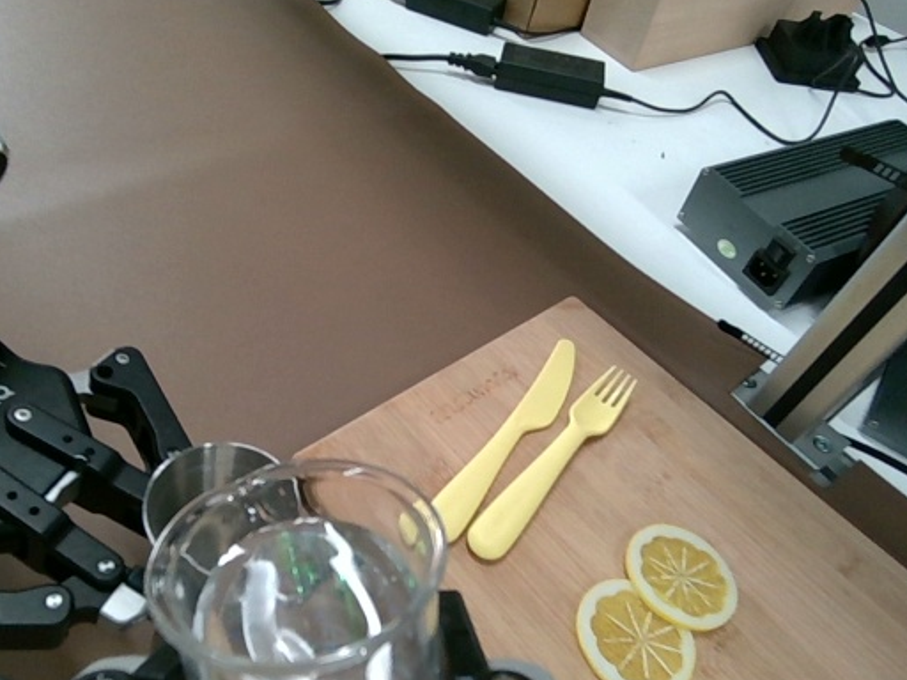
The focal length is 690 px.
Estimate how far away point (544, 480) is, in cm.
37.8
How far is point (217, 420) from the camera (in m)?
0.41
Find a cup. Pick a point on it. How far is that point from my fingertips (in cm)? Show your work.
Where the fingertips would meet: at (340, 626), depth ≈ 16.4 cm
Cup: at (293, 581), depth ≈ 14.4 cm
Ahead = object depth − fingertip depth = 14.4 − 16.4 = -2.0 cm
Right of the fingertips ≈ -0.9 cm
Down from the fingertips ≈ -1.7 cm
Distance = √(ahead² + right² + down²) = √((-2.0)² + (-0.9)² + (-1.7)²) = 2.8 cm
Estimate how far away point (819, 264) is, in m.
0.49
